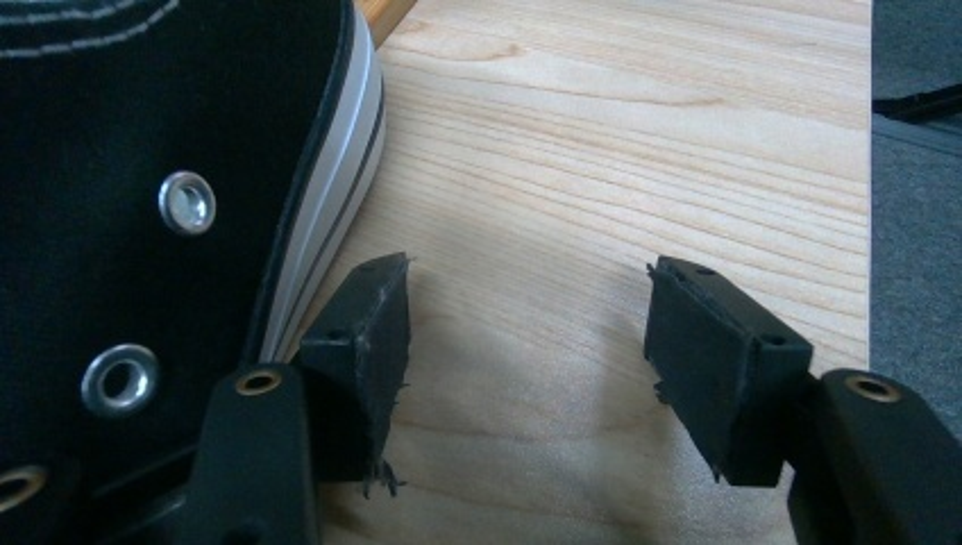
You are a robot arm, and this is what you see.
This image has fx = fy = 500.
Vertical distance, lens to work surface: 0.103 meters
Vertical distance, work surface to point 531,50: 0.000 meters
